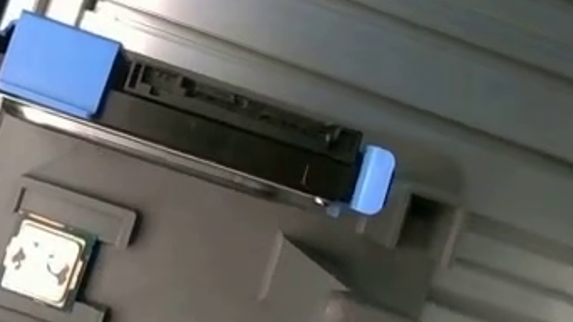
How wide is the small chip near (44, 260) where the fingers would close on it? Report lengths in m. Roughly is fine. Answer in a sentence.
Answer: Side to side, the width of the small chip near (44, 260) is about 0.04 m.
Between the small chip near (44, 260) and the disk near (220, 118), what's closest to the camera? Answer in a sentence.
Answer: Between the small chip near (44, 260) and the disk near (220, 118), the one more in the foreground is the disk.
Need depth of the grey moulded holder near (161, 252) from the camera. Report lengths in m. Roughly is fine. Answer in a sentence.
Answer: The grey moulded holder near (161, 252) has a depth from the camera of 0.31 m.
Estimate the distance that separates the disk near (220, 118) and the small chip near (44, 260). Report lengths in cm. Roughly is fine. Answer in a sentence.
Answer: The real-world distance between the disk near (220, 118) and the small chip near (44, 260) is approximately 16 cm.
